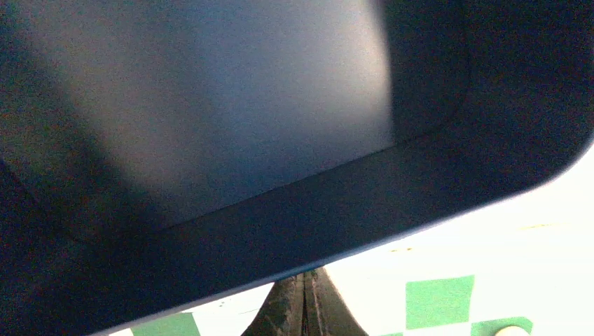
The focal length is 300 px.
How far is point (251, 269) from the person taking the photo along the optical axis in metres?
0.09

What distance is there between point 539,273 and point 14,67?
24.7 centimetres

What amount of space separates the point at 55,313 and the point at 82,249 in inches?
1.21

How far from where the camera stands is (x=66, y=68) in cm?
10.5

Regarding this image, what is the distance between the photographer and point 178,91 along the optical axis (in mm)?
111

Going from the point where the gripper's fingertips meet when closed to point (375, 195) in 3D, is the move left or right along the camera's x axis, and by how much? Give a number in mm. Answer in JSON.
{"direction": "right", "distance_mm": 24}

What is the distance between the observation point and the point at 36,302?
4.27 inches

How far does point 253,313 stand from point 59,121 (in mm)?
124

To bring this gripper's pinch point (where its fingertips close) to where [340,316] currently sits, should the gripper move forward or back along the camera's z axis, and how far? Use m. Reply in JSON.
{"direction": "back", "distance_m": 0.036}

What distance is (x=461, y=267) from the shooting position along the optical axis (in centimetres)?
15.2

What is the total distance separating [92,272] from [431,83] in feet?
0.49

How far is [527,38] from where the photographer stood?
0.09 metres

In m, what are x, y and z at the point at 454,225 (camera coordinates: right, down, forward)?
(0.074, 0.028, 0.142)

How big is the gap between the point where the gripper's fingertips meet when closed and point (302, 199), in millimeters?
28

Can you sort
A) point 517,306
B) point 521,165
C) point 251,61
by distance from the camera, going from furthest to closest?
point 517,306, point 251,61, point 521,165

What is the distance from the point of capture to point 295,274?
0.08 meters

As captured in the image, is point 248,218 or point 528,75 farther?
point 248,218

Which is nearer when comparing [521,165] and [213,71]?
[521,165]

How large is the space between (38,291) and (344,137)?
0.13 metres

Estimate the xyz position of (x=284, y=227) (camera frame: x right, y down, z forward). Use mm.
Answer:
(-5, 20, 102)

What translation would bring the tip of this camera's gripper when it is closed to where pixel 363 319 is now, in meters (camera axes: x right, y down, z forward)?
(0.034, 0.049, 0.069)

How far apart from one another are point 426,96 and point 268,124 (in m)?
0.06

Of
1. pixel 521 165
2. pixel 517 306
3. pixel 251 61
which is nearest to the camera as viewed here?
pixel 521 165

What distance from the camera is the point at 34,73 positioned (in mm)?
105

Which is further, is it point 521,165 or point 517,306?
point 517,306

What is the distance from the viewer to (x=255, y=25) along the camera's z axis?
0.342 feet

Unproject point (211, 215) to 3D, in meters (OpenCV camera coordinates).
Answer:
(-0.036, 0.020, 0.126)
